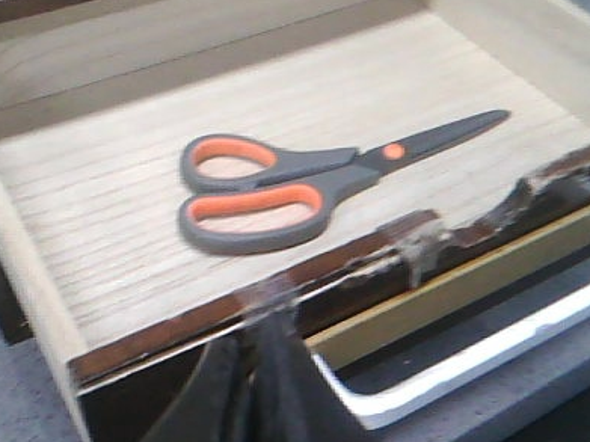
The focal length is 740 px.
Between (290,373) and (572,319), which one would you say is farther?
(572,319)

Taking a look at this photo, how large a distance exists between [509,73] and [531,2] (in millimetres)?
44

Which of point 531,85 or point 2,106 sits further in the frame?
point 531,85

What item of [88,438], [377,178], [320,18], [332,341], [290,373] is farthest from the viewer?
[320,18]

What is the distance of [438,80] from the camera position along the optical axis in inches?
17.16

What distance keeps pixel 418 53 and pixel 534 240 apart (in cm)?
19.1

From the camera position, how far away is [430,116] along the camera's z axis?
0.413m

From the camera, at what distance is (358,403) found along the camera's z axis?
249 millimetres

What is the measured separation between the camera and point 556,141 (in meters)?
0.401

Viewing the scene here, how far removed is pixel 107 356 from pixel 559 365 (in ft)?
0.987

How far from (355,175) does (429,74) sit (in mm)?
107

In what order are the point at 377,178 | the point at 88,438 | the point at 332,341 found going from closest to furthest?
the point at 88,438
the point at 332,341
the point at 377,178

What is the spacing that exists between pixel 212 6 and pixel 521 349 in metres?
0.257

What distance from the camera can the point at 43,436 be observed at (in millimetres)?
394

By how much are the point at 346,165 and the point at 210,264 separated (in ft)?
0.294

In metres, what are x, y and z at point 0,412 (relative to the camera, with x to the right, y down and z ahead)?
(-0.163, 0.106, 0.406)

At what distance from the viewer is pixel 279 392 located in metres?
0.096

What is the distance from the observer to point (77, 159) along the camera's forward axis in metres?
0.374

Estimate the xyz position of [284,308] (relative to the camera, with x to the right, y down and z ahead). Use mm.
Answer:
(-3, 28, 238)

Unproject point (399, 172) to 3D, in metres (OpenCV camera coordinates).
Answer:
(0.053, -0.025, 0.382)

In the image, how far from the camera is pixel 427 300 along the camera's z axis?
28.1 centimetres

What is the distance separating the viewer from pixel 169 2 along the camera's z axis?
1.331 feet

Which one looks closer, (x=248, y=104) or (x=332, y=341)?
(x=332, y=341)
